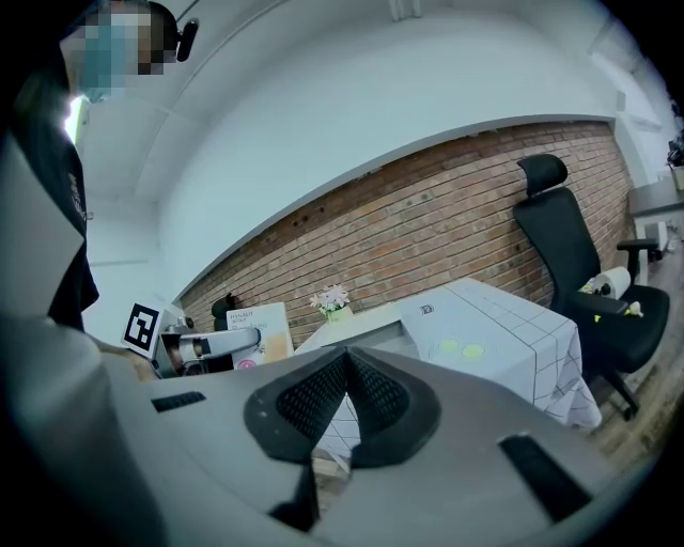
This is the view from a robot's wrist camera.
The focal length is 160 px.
Pixel [417, 175] has a depth from the camera of 72.1 cm.
Weighing pixel [326, 126] against pixel [222, 177] for camera distance, the nearer is pixel [326, 126].
The camera sees pixel [219, 159] at a depth of 102.5 cm.
In this image, the depth of pixel [204, 191] is roughly 111.4 cm.
Checking pixel [296, 206] against pixel [276, 236], the one with less depth is pixel [296, 206].
